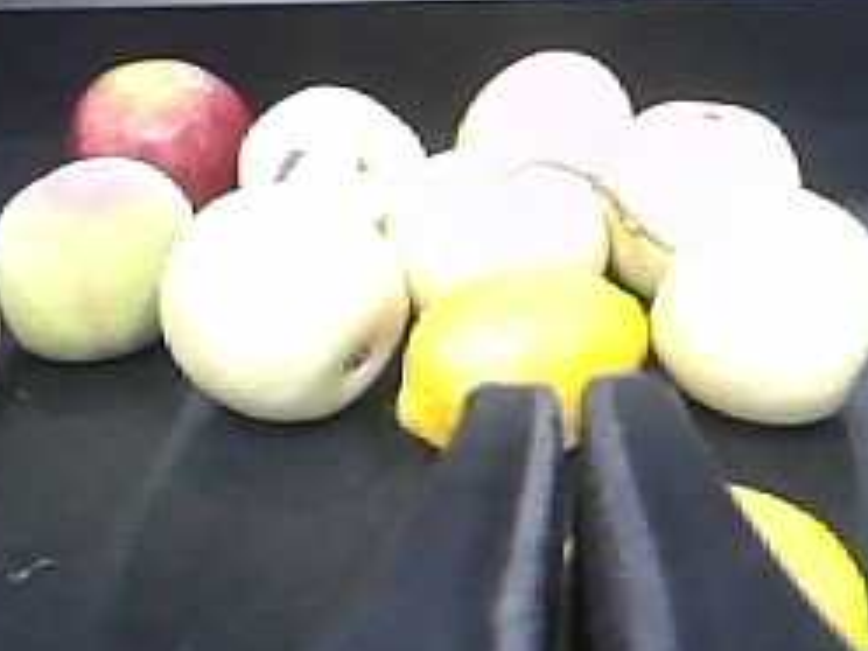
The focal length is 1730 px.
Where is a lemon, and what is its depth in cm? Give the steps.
Position in the image: (544, 323)
Edge pixels: (402, 359), (644, 352)
Size in pixels = √((644 - 402)² + (359 - 352)²) = 242 px
Actual size ≈ 8.2 cm
Depth = focal length × actual size / size in pixels = 1730 × 8.2 / 242 = 58.6 cm
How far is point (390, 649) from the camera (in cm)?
8.2
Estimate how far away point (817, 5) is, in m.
0.81
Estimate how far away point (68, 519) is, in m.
0.58
